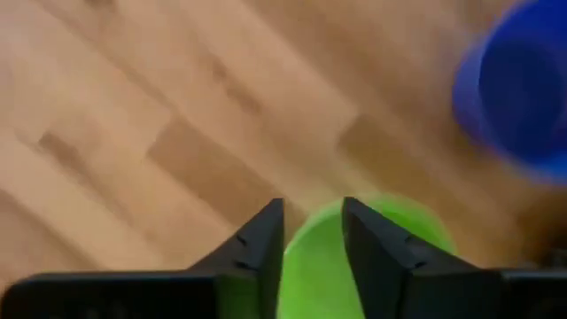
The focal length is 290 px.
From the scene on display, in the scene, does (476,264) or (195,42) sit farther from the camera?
(476,264)

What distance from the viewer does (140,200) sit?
22.1cm

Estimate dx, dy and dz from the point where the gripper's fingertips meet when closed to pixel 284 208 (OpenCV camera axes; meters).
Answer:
(-0.014, 0.020, 0.120)

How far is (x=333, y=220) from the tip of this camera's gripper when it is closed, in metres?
0.128

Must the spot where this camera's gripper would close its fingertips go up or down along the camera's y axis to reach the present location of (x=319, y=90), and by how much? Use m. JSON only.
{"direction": "up", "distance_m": 0.073}

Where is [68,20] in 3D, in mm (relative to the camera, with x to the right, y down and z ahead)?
(-162, -103, 209)

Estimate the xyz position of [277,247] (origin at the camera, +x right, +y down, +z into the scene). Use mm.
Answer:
(-3, 25, 81)

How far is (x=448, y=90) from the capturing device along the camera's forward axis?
0.231 metres

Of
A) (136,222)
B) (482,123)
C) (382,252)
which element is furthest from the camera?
(136,222)

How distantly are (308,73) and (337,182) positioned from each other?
0.089m

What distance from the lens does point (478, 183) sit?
237 millimetres

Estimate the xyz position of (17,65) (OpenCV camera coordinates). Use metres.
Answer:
(-0.200, -0.070, 0.209)

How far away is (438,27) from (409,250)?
224 millimetres

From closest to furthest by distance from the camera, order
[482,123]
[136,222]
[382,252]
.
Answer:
[382,252] < [482,123] < [136,222]

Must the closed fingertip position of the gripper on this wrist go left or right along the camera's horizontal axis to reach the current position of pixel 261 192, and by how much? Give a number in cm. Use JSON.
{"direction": "left", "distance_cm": 3.2}

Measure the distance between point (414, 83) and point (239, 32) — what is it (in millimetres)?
143

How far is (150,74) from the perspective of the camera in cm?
21.5

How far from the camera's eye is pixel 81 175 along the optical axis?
0.712 feet

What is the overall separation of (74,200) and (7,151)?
0.196 ft

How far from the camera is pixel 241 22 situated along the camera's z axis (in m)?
0.217

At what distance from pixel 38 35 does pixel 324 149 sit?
22.8 centimetres

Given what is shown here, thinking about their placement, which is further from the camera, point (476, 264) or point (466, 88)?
point (476, 264)

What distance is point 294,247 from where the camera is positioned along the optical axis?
23.0 cm

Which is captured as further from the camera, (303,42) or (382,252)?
(303,42)

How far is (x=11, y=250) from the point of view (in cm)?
21.8

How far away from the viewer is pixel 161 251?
0.737ft

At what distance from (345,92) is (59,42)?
0.713 feet
